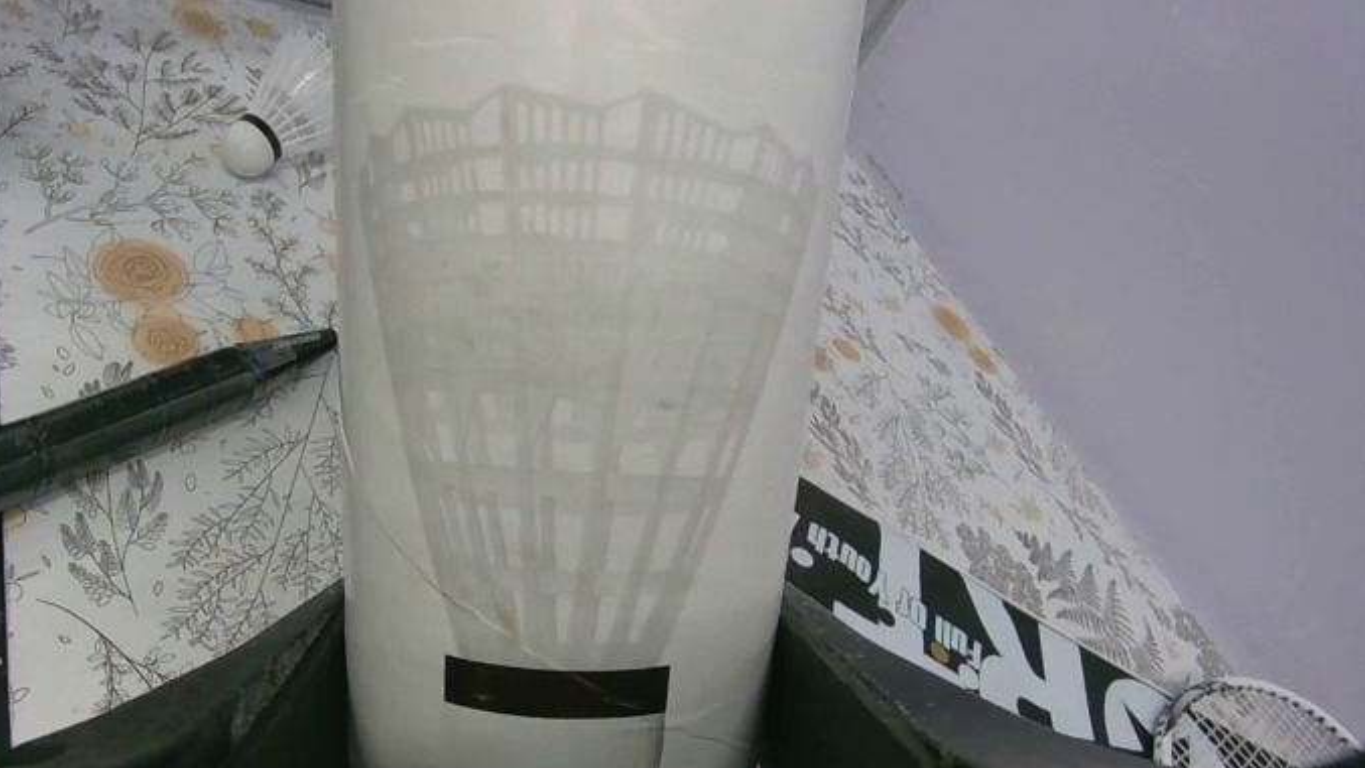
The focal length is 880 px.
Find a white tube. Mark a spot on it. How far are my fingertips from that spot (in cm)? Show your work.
Where the fingertips would meet: at (555, 595), depth ≈ 14.9 cm
White tube: at (591, 136), depth ≈ 8.1 cm
Forward = object depth - fingertip depth = 8.1 - 14.9 = -6.8 cm
Right of the fingertips ≈ 0.4 cm
Down from the fingertips ≈ -5.1 cm
Total distance = sqrt(forward^2 + right^2 + down^2) = sqrt((-6.8)^2 + 0.4^2 + (-5.1)^2) = 8.5 cm
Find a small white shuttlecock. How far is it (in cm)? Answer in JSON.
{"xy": [283, 130], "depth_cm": 44.1}
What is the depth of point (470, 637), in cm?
9.5
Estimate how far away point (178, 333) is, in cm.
37.0
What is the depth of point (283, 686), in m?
0.100
